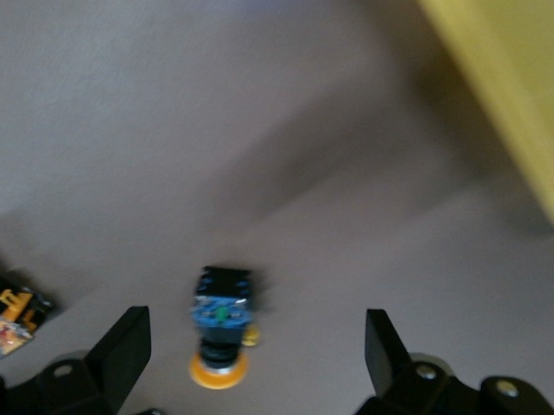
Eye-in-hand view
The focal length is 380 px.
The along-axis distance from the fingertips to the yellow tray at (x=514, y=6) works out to 41 mm.
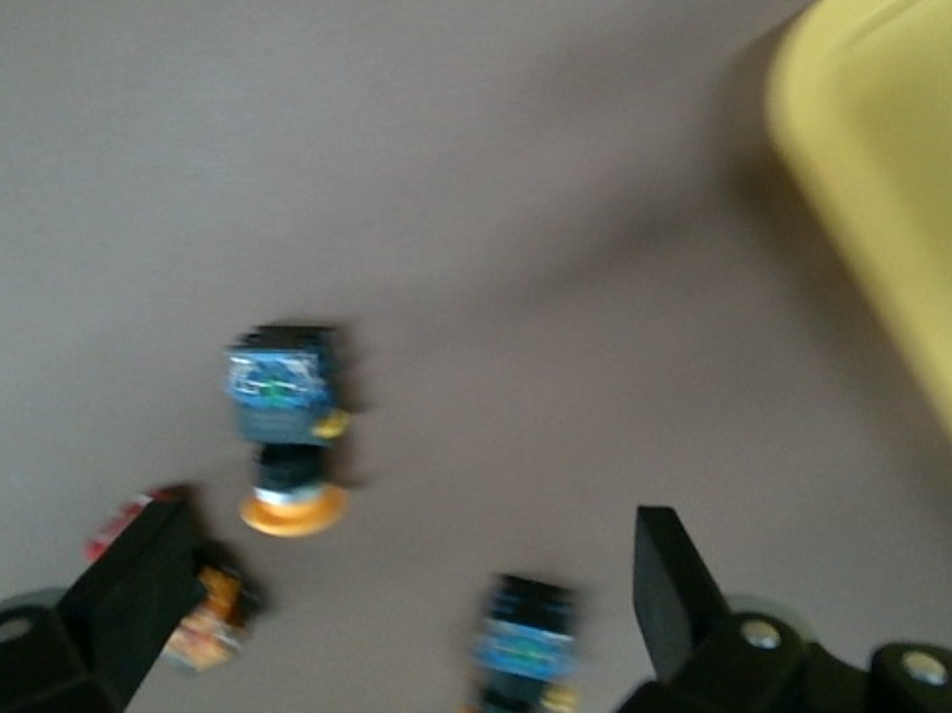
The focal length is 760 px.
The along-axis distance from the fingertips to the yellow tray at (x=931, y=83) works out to 110 mm.
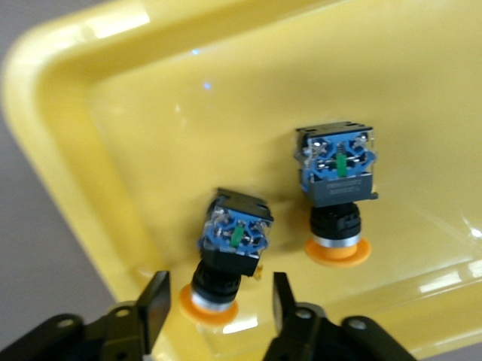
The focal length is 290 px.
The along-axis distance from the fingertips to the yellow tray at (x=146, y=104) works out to 5 mm.
